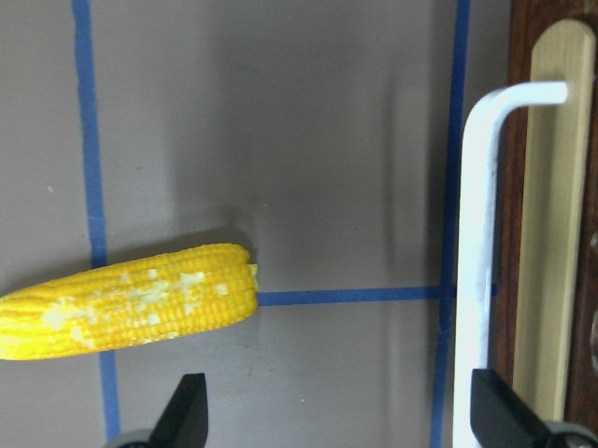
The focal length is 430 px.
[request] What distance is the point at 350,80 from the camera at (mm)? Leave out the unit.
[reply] 285
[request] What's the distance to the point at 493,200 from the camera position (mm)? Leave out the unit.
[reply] 156
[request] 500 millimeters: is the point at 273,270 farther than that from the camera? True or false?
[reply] False
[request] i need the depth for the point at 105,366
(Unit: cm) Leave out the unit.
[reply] 29.2
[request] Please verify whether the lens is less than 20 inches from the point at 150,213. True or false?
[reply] True
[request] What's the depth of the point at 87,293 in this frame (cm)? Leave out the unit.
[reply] 24.3
